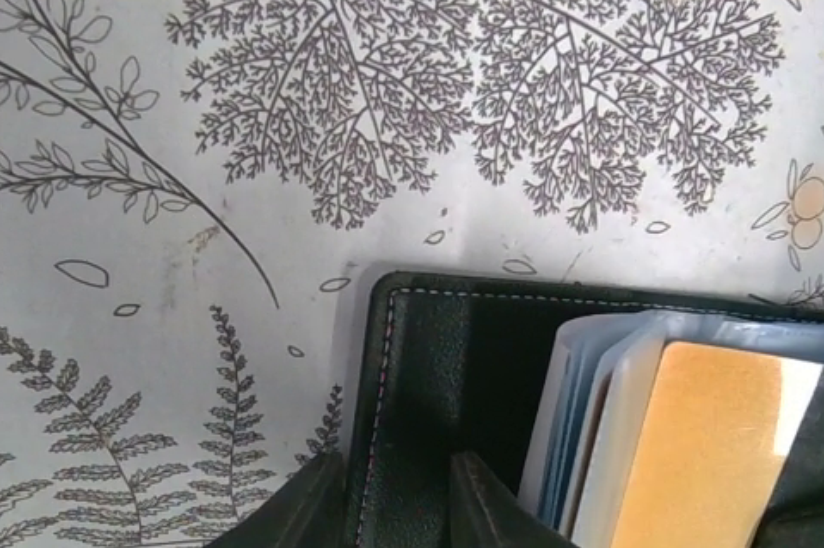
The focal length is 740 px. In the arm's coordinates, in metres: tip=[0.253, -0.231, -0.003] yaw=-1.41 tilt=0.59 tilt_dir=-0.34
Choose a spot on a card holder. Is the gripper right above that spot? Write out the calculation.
Card holder: pixel (460, 330)
Where the gripper would land: (395, 465)
Error right in the image ≈ 0.014 m
Error up in the image ≈ 0.027 m
Image right, in the arm's axes = (cos(yaw), sin(yaw)) = (cos(-1.41), sin(-1.41)) = (0.160, -0.987)
Image up, in the arm's axes = (-sin(yaw), cos(yaw)) = (0.987, 0.160)
Move = error right * image right + error up * image up = 0.014 * (0.160, -0.987) + 0.027 * (0.987, 0.160) = (0.029, -0.009) m
Goal = tip + move = (0.253, -0.231) + (0.029, -0.009) = (0.282, -0.240) m
Distance to move = sqrt(0.029^2 + (-0.009)^2) = 0.030 m
Lined up (within 0.02 m)? 0.030 >= 0.02, so no
